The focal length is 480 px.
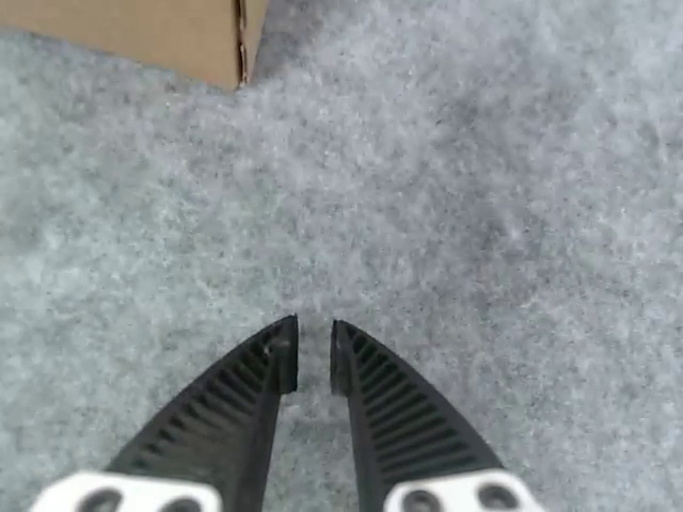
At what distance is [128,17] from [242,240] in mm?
63

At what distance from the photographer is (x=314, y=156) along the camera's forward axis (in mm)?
143

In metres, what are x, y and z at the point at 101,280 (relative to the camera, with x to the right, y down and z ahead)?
(-0.068, 0.006, 0.133)

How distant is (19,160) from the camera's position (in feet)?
0.43

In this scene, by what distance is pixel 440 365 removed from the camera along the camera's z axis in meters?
0.14

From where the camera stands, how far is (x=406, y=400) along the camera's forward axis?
0.329ft

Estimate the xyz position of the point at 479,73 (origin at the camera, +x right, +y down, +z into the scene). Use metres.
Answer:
(0.040, -0.058, 0.152)

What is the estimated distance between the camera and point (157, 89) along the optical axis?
0.14 meters

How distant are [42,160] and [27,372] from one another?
0.06 m

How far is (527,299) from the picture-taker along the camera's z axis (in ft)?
0.49

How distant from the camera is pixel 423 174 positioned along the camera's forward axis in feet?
0.48

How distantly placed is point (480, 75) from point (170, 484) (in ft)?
0.45

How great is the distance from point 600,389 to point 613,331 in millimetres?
19

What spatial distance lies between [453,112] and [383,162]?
2.7cm

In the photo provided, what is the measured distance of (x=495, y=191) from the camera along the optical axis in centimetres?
14.9

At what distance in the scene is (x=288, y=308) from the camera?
13.9cm

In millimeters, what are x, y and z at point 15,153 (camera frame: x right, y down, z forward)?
(-92, -29, 132)

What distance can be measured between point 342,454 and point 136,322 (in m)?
0.07
